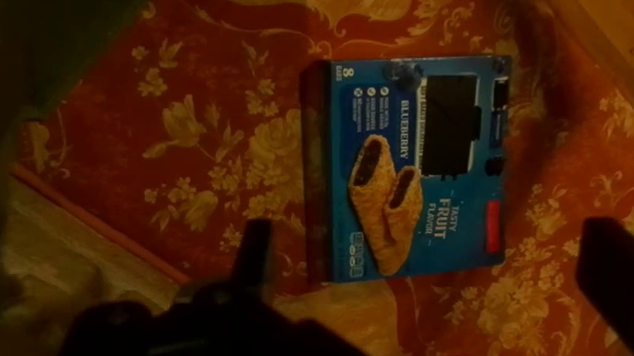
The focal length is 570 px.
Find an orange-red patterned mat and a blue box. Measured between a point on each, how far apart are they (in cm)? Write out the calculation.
Orange-red patterned mat: at (233, 160), depth ≈ 52.0 cm
Blue box: at (415, 160), depth ≈ 52.3 cm
Offset across the image ≈ 16.6 cm
Depth offset = 52.3 − 52.0 = 0.3 cm
Distance = √(offset across the image² + depth offset²) = √(16.6² + 0.3²) = 16.6 cm
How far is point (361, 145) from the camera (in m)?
0.508
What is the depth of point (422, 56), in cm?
52.3
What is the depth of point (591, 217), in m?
0.591
